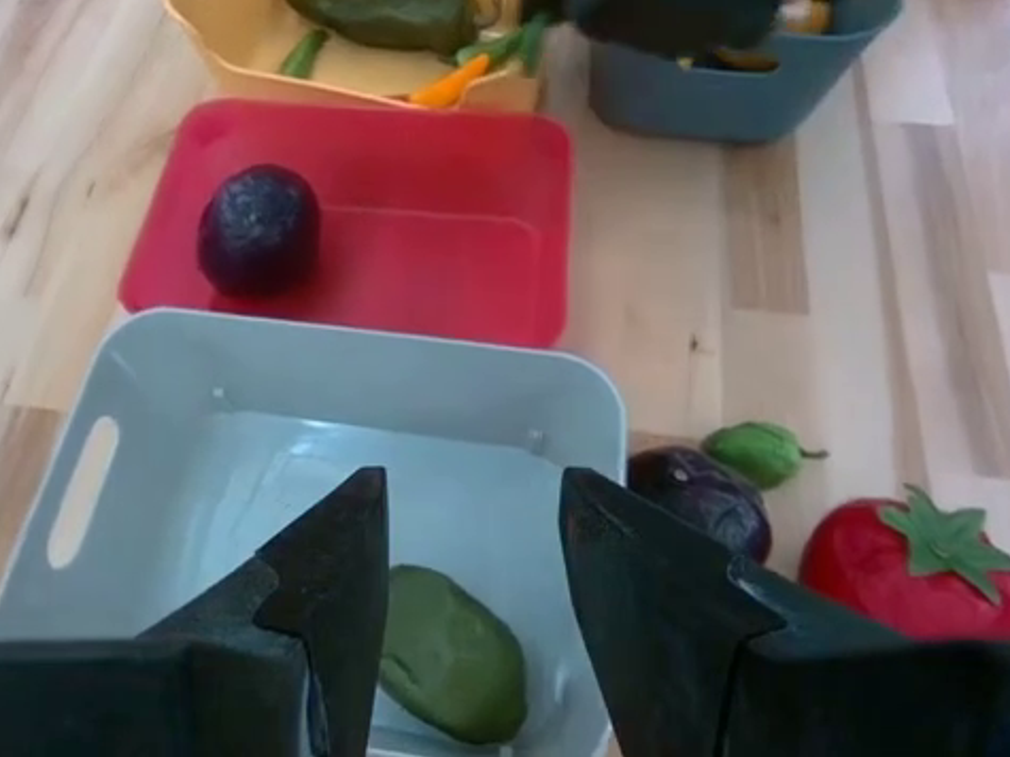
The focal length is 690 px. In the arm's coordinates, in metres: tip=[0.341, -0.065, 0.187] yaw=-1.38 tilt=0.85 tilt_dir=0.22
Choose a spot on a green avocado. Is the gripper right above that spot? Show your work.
Green avocado: at (453, 664)
Where the gripper would land: (453, 642)
Error right in the picture ≈ 0.001 m
Error up in the picture ≈ -0.007 m
Picture right, in the arm's axes = (cos(yaw), sin(yaw)) = (cos(-1.38), sin(-1.38)) = (0.190, -0.982)
Picture up, in the arm's axes = (-sin(yaw), cos(yaw)) = (0.982, 0.190)
Move = error right × picture right + error up × picture up = 0.001 × (0.190, -0.982) + (-0.007) × (0.982, 0.190) = (-0.007, -0.002) m
New position = tip + move = (0.341, -0.065) + (-0.007, -0.002) = (0.334, -0.067) m
Length of the move = √((-0.007)² + (-0.002)²) = 0.007 m
Lined up (within 0.02 m)? 0.007 < 0.02, so yes
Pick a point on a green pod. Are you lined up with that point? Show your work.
Green pod: at (755, 449)
Where the gripper would land: (453, 642)
Error right in the picture ≈ 0.131 m
Error up in the picture ≈ 0.081 m
Picture right, in the arm's axes = (cos(yaw), sin(yaw)) = (cos(-1.38), sin(-1.38)) = (0.190, -0.982)
Picture up, in the arm's axes = (-sin(yaw), cos(yaw)) = (0.982, 0.190)
Move = error right × picture right + error up × picture up = 0.131 × (0.190, -0.982) + 0.081 × (0.982, 0.190) = (0.104, -0.113) m
New position = tip + move = (0.341, -0.065) + (0.104, -0.113) = (0.445, -0.178) m
Length of the move = √(0.104² + (-0.113)²) = 0.154 m
Lined up (within 0.02 m)? 0.154 ≥ 0.02, so no
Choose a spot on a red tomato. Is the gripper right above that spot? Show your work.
Red tomato: at (930, 607)
Where the gripper would land: (453, 642)
Error right in the picture ≈ 0.155 m
Error up in the picture ≈ 0.008 m
Picture right, in the arm's axes = (cos(yaw), sin(yaw)) = (cos(-1.38), sin(-1.38)) = (0.190, -0.982)
Picture up, in the arm's axes = (-sin(yaw), cos(yaw)) = (0.982, 0.190)
Move = error right × picture right + error up × picture up = 0.155 × (0.190, -0.982) + 0.008 × (0.982, 0.190) = (0.037, -0.151) m
New position = tip + move = (0.341, -0.065) + (0.037, -0.151) = (0.378, -0.216) m
Length of the move = √(0.037² + (-0.151)²) = 0.155 m
Lined up (within 0.02 m)? 0.155 ≥ 0.02, so no
